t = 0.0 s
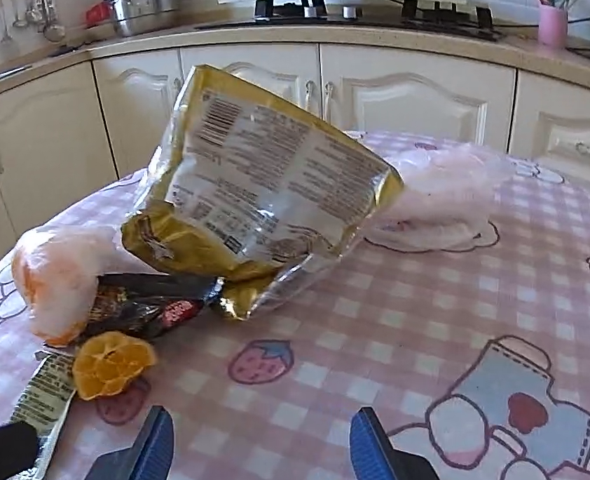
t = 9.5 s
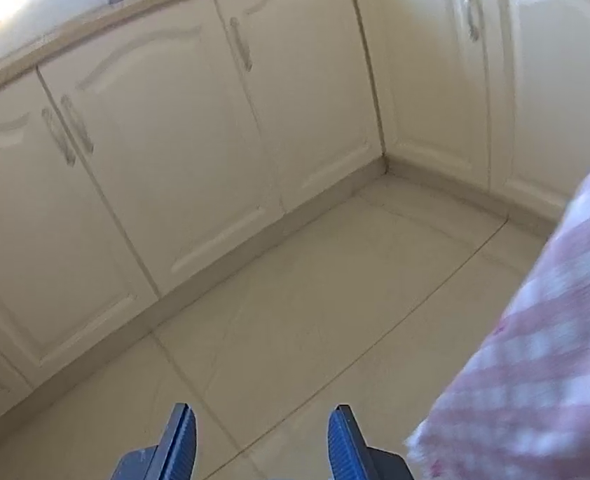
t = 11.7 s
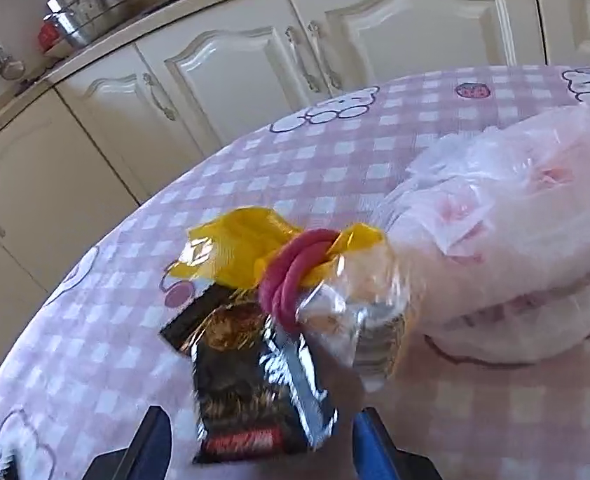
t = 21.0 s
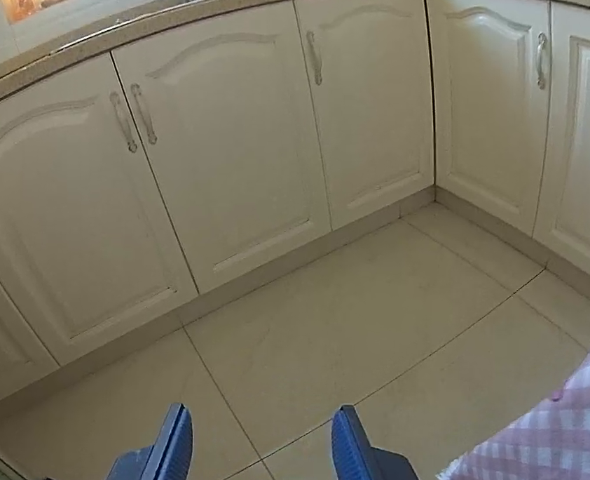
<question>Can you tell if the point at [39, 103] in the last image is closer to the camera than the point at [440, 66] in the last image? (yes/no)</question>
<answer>yes</answer>
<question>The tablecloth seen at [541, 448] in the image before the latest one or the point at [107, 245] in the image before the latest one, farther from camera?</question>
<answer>That's the point at [107, 245] in the image before the latest one.</answer>
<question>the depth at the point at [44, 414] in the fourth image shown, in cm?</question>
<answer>About 95 centimeters from the camera.</answer>
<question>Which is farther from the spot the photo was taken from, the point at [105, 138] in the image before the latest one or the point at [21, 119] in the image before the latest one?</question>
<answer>The point at [105, 138] in the image before the latest one, I'd say.</answer>
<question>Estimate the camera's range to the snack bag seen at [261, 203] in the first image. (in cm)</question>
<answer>Looks like 21 centimeters.</answer>
